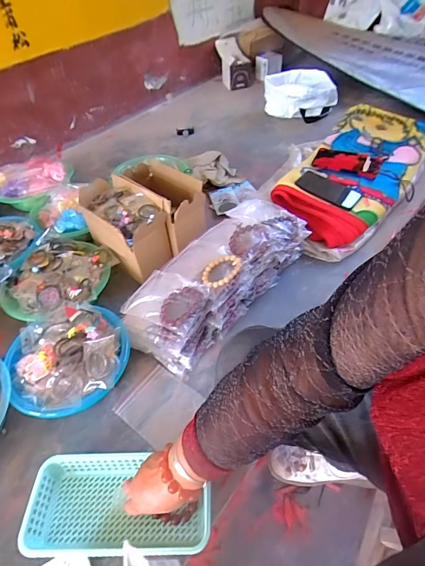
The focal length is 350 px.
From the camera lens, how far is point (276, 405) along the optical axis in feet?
1.188

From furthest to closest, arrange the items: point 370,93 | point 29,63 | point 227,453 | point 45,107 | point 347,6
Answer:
1. point 347,6
2. point 370,93
3. point 45,107
4. point 29,63
5. point 227,453

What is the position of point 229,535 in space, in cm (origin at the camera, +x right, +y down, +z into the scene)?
(3.2, 48.3, 67.2)

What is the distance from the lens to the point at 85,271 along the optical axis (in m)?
0.805

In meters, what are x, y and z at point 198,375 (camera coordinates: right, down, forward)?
(-0.027, 0.182, 0.692)

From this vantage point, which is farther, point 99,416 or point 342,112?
point 342,112

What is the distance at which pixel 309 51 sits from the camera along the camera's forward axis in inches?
66.79

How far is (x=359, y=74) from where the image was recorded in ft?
4.811

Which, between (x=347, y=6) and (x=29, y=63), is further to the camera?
(x=347, y=6)

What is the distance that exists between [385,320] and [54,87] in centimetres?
146.9

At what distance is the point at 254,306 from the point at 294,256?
0.179 m

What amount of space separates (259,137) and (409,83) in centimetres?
72.2

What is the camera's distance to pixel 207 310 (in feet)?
2.211

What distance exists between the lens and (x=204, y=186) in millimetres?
1107

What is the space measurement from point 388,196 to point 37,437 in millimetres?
973

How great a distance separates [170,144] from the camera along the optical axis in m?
1.384

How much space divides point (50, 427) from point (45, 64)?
1.229 meters

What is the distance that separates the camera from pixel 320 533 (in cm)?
66.1

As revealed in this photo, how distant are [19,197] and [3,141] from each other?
1.096 ft

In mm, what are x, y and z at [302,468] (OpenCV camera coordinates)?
(178, 365, 693)

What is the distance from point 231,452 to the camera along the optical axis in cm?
40.0

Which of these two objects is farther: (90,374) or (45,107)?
(45,107)

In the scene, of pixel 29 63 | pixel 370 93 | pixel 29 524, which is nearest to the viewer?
pixel 29 524
